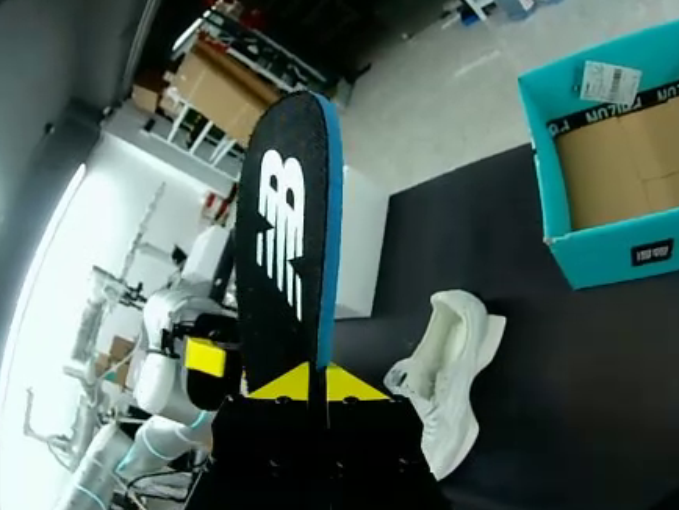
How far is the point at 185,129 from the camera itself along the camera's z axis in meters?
4.503

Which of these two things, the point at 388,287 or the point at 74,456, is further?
the point at 74,456

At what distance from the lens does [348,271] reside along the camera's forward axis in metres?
0.654

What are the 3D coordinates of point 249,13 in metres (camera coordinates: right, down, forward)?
(-0.927, -2.595, 2.768)

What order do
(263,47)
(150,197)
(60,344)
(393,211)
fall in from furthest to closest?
1. (150,197)
2. (60,344)
3. (263,47)
4. (393,211)

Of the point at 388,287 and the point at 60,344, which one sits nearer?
the point at 388,287

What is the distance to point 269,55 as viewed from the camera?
3011 mm

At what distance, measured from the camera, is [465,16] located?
214.7cm

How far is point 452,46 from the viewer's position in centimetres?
223.9

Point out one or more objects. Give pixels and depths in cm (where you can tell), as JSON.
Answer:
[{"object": "sneaker", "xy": [451, 371], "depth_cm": 38.0}, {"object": "insole", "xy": [288, 255]}]

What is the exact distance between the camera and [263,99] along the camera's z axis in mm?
3194

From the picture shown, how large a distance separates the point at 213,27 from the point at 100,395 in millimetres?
3298

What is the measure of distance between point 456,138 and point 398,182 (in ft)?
1.602

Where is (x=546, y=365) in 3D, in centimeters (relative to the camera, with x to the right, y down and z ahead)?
(28.3, 15.0, 36.8)

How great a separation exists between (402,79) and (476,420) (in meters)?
2.904

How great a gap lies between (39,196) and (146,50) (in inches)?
103.18

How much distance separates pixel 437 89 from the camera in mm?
2191

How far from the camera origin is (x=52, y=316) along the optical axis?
3213mm
